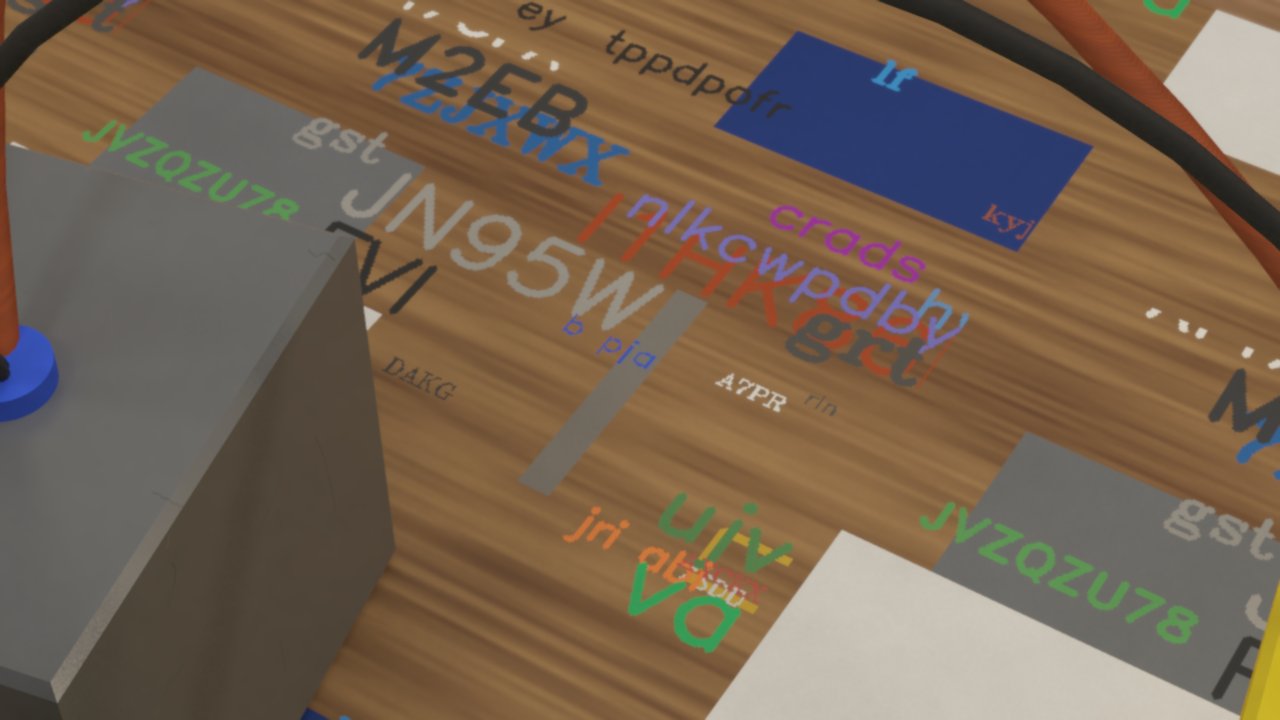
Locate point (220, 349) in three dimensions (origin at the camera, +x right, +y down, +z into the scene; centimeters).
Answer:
(-7.4, -0.2, 45.2)

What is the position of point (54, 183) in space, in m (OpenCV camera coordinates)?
(-0.109, -0.033, 0.480)

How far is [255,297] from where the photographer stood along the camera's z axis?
0.460 metres

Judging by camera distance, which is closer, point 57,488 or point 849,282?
point 57,488

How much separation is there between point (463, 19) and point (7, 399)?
24.8 cm

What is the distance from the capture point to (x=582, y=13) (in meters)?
0.660

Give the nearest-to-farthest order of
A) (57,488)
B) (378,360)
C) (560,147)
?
(57,488)
(378,360)
(560,147)

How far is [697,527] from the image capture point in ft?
1.796

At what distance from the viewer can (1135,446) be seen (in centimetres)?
56.1

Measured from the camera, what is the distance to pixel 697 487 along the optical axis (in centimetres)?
55.5

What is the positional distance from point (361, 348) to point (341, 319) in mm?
15

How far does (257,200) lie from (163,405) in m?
0.178

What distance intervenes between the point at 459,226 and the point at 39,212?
0.150 meters

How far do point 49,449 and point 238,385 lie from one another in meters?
0.034

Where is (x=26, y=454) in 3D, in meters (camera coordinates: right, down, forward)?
(-0.104, 0.016, 0.436)

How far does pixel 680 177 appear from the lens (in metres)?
0.619

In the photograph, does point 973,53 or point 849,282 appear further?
point 973,53

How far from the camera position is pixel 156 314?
0.458m

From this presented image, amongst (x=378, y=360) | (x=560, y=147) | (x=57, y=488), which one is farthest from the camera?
(x=560, y=147)

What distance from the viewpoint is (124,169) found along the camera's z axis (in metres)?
0.623

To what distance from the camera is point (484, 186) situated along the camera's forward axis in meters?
0.618
